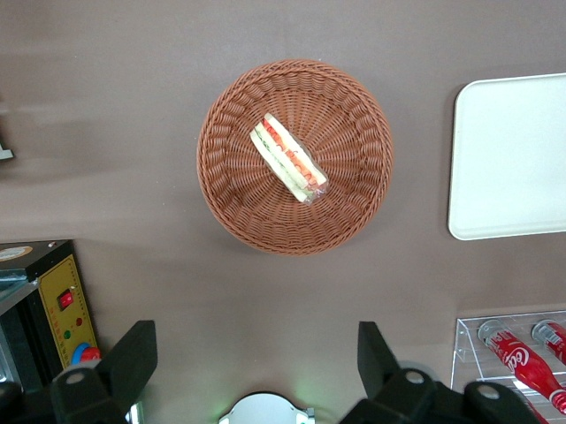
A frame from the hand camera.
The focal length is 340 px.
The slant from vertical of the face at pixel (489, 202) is 90°.
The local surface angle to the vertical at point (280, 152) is 48°.
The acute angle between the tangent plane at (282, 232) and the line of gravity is 37°.
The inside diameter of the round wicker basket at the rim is 272 millimetres.
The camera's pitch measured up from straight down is 17°.
